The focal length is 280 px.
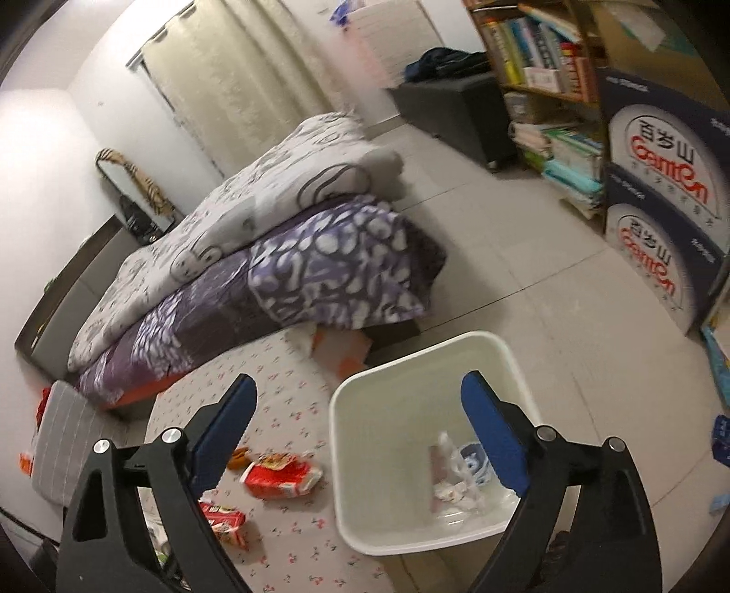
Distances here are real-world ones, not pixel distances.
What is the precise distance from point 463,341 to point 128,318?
41.86 inches

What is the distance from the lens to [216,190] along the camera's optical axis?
59.31 inches

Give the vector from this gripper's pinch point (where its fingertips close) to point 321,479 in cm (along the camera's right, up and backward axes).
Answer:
(-4.5, -16.5, -14.4)

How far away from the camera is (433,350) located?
325 mm

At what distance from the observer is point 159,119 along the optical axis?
1.692m

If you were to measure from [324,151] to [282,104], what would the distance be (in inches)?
73.20

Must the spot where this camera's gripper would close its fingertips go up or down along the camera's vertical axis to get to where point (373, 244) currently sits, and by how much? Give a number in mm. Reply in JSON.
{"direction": "up", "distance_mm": 131}

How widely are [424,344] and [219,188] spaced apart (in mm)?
1598

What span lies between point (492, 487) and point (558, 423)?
17.1 centimetres

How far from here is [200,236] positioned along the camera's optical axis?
60.9cm

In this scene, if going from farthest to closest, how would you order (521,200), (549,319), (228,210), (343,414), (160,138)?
1. (160,138)
2. (521,200)
3. (228,210)
4. (549,319)
5. (343,414)

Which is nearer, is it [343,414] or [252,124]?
[343,414]

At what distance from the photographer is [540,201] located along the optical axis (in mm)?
755

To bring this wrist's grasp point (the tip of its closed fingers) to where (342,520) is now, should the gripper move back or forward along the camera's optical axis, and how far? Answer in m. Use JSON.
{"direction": "forward", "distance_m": 0.102}

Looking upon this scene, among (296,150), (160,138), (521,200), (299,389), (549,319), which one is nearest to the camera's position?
(299,389)

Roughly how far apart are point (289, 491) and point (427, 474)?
277mm

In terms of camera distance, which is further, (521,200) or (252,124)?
(252,124)

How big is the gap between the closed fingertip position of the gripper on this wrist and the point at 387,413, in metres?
0.289

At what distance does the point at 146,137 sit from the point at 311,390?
2963 mm

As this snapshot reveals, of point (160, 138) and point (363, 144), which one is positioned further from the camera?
point (160, 138)

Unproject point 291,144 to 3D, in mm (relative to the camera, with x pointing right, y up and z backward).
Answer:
(-340, 786, -1212)

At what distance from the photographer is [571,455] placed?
5.6 cm

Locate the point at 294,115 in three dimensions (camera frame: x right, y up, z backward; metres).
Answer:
(-0.539, 1.536, -1.891)

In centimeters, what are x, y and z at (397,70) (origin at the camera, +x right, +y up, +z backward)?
(23.6, 146.2, -131.8)

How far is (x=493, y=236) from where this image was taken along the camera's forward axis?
2.494ft

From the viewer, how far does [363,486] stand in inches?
11.72

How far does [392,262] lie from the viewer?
18.10 inches
